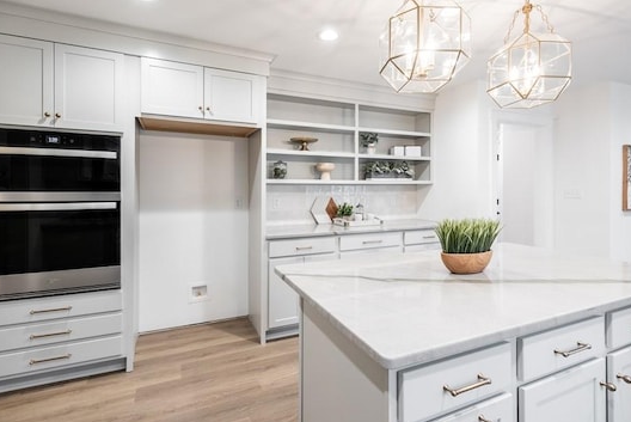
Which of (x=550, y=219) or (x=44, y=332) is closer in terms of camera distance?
(x=44, y=332)

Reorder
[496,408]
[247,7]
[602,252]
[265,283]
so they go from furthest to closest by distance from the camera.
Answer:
1. [602,252]
2. [265,283]
3. [247,7]
4. [496,408]

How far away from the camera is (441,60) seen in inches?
52.9

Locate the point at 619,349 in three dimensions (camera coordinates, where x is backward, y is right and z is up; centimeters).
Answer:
(-133, 115, -52)

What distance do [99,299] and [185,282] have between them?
0.92 meters

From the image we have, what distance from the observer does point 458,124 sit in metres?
3.68

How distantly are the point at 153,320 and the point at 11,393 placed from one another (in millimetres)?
1060

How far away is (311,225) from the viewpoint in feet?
11.8

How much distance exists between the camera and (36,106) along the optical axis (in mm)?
2122

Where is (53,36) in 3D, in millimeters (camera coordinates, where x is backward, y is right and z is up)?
(-2138, -1684, 1123)

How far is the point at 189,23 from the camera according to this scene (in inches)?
89.9

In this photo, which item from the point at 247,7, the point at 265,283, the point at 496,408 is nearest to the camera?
the point at 496,408

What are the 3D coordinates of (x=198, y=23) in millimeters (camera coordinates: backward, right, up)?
(-2285, -798, 1286)

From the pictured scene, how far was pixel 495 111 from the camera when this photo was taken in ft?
11.9

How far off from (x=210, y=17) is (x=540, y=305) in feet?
7.85

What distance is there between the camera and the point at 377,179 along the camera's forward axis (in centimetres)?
371

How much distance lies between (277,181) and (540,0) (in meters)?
2.31

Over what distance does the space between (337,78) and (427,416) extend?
3.12m

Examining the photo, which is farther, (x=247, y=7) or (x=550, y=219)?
(x=550, y=219)

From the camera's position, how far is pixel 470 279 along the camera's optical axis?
1500 mm

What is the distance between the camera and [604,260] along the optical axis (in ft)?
6.02

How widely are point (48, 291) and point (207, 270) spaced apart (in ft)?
4.25

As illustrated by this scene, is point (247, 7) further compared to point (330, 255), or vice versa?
point (330, 255)
